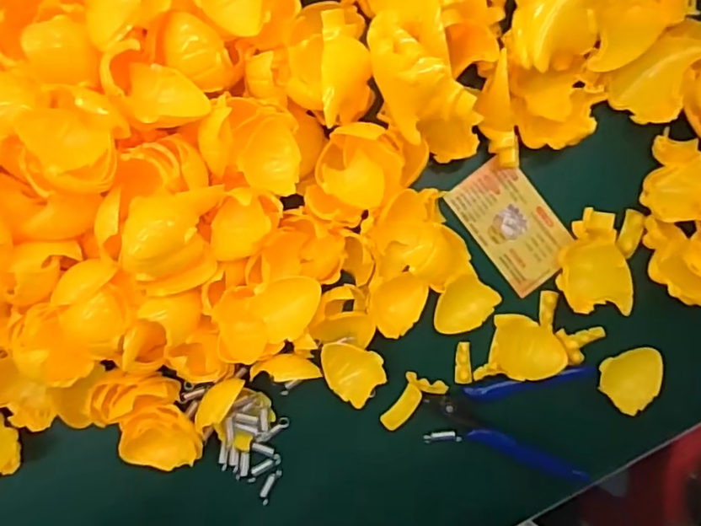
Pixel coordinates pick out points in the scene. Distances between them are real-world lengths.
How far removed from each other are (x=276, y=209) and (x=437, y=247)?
106mm

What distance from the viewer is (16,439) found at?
38.3 cm

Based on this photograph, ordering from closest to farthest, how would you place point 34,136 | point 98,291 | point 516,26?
1. point 34,136
2. point 98,291
3. point 516,26

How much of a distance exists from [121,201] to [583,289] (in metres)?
0.295

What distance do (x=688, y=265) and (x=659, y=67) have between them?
0.134 meters

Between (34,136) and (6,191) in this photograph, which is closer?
(34,136)

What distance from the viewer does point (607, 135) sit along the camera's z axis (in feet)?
1.272

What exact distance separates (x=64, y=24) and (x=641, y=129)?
364mm

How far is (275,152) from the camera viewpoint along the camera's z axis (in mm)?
342

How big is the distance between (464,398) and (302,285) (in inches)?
5.54

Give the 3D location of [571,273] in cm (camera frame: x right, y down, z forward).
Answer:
(14.8, 0.7, 38.0)

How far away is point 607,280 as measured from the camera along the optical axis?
15.17 inches

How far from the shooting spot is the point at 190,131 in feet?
1.116

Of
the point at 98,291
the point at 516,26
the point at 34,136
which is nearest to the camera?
the point at 34,136

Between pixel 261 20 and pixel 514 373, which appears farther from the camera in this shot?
pixel 514 373

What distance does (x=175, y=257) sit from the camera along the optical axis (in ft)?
1.076

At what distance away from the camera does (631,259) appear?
1.278 feet

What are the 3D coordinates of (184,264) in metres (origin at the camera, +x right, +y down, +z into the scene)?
(-0.097, 0.001, 0.334)

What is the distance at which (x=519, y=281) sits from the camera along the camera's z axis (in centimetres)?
39.6

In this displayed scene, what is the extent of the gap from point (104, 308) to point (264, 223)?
0.105 metres

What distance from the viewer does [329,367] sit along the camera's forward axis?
0.385m

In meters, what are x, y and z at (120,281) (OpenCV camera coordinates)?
(-0.134, 0.011, 0.333)

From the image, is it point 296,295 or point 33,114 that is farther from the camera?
point 296,295
